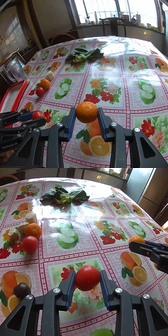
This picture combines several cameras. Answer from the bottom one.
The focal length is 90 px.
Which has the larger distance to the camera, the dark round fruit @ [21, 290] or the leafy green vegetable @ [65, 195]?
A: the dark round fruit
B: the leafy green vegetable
B
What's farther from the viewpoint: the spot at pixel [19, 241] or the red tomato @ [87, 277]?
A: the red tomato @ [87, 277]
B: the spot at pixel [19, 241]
B
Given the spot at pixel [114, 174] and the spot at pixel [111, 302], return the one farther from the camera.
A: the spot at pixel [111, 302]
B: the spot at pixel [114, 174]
B
